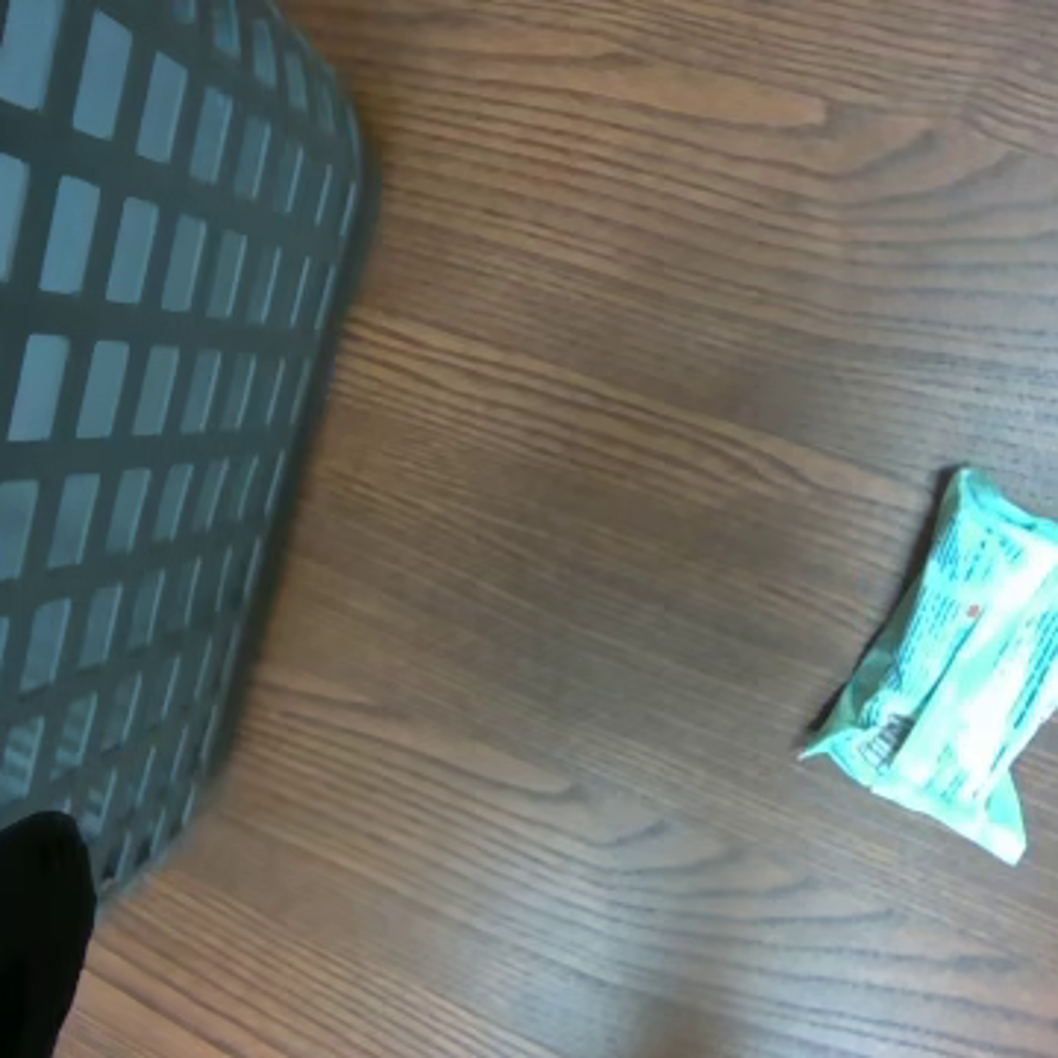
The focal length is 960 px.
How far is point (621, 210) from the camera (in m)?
0.375
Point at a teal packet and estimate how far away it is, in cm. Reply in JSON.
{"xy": [1024, 601], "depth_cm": 33.9}
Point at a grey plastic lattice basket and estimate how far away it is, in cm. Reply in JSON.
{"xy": [45, 260], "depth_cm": 21.2}
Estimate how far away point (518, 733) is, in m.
0.407
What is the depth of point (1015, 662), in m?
0.341
